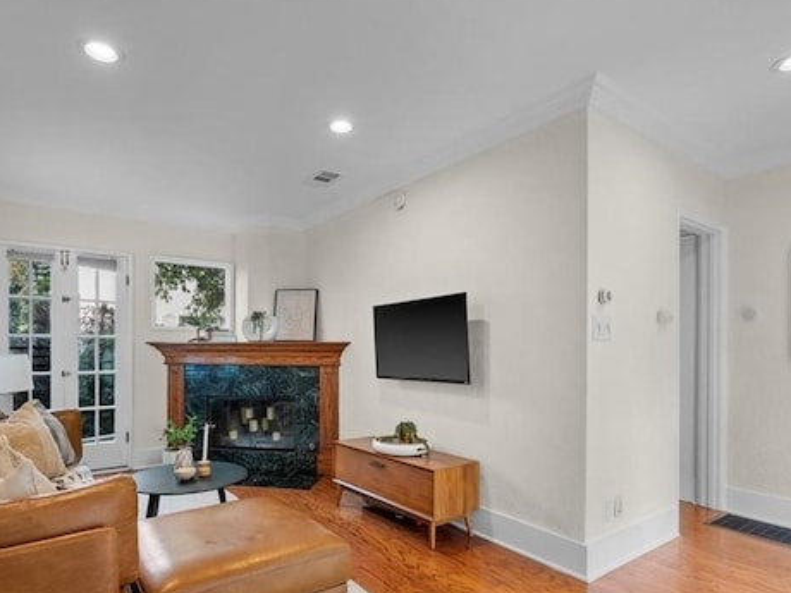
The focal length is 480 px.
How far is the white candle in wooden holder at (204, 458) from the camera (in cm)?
307.7
